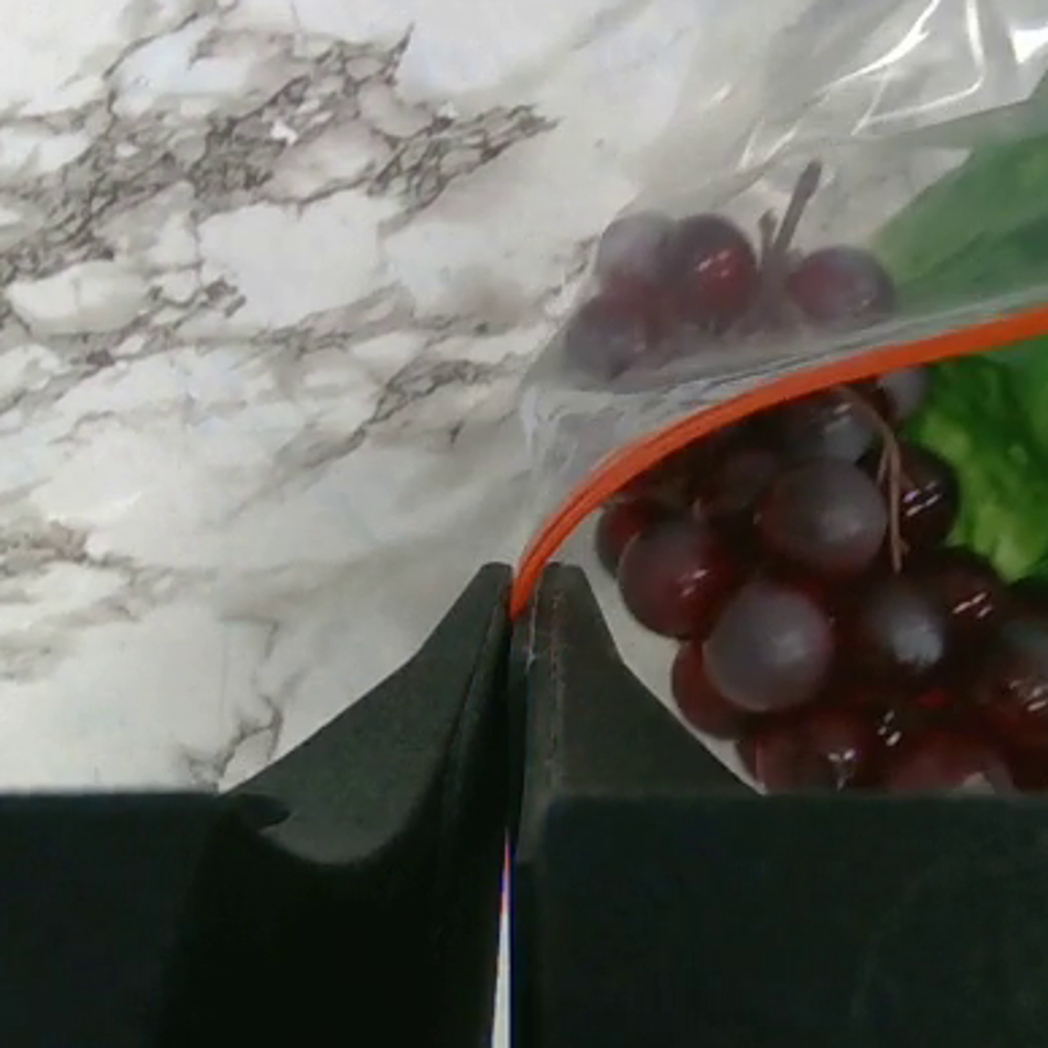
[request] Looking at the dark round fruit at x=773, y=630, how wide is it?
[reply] 19 mm
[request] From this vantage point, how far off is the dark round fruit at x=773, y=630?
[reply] 187 mm
